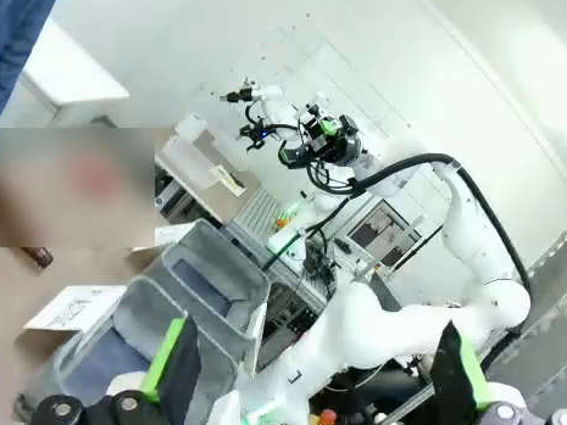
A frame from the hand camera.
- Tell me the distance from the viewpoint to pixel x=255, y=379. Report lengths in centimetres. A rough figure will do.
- 97 centimetres
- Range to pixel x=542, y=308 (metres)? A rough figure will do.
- 3.09 metres
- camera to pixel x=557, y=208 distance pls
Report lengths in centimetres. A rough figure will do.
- 334 centimetres
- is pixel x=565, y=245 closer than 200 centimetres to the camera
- nope
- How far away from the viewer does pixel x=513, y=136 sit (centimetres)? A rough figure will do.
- 322 centimetres
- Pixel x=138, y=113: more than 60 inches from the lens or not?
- yep
